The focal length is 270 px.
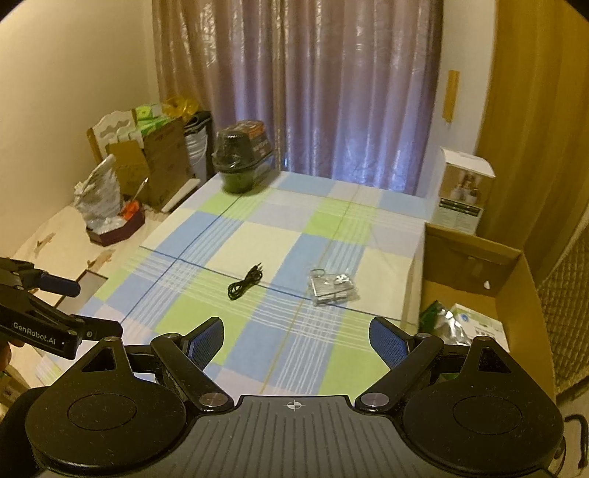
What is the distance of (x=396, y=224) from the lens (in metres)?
0.648

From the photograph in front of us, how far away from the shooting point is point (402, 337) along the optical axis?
0.101 metres

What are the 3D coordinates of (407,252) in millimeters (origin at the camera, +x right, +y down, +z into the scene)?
(251, -7, 572)

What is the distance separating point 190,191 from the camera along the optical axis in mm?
1467

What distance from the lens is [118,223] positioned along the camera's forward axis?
3.371 feet

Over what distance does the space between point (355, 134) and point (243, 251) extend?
1236 millimetres

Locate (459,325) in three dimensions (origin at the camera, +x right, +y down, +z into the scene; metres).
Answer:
(0.242, 0.103, 0.340)

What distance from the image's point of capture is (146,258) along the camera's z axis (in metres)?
0.557

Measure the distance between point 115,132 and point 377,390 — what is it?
167.5 centimetres

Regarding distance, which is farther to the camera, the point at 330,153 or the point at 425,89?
the point at 330,153

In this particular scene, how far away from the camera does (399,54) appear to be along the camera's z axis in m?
1.078

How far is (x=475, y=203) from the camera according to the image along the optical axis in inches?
21.54

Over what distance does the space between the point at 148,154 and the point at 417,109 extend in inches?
54.56

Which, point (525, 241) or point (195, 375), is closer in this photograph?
point (195, 375)

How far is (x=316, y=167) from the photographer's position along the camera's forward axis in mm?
1667

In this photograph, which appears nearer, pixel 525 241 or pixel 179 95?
pixel 525 241

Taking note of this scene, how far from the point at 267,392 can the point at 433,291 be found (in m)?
0.354

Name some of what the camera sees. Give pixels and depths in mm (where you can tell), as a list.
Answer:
- dark wrapped bowl-shaped container (241, 160): 668 mm
- coiled black cable (245, 283)
- open cardboard box (523, 272): 359 mm
- white product box (462, 191): 544 mm
